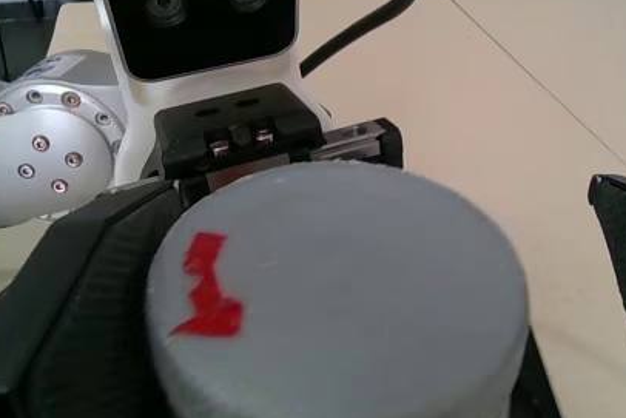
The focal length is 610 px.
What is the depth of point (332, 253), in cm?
7.4
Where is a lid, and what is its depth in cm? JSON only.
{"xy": [336, 306], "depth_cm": 6.7}
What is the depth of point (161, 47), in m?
0.134
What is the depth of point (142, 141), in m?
0.151
